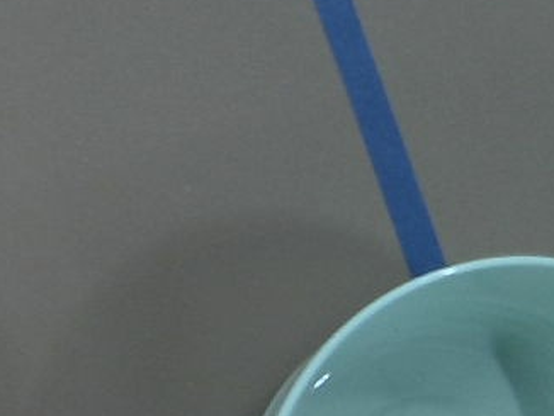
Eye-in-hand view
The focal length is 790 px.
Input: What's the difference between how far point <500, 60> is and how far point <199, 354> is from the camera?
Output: 1.3 in.
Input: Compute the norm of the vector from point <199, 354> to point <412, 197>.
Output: 2.9 in.
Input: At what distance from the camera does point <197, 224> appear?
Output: 8.2 in.
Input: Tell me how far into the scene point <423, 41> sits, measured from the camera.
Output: 9.1 in.
